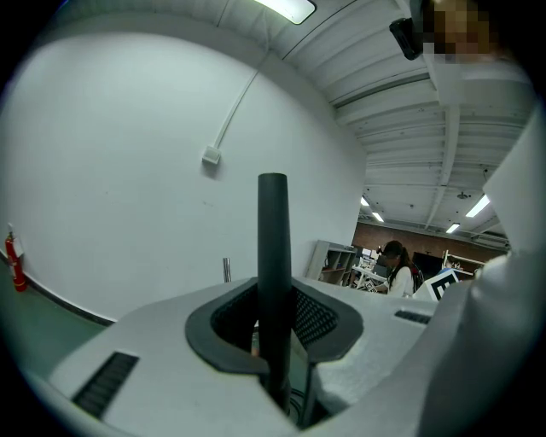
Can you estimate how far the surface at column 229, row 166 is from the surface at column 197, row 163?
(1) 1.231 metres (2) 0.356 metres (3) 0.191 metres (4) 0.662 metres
3
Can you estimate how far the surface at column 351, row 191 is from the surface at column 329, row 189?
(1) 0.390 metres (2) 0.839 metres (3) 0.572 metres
3
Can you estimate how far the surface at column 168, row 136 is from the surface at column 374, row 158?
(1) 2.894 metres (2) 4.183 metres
1
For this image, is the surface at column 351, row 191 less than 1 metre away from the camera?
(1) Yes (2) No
2
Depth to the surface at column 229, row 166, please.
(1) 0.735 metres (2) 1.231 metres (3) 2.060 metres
1
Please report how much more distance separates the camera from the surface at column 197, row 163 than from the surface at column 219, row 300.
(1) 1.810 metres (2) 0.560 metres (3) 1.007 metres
2
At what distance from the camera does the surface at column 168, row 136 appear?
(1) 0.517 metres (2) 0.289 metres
1
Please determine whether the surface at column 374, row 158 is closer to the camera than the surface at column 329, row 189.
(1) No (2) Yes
1
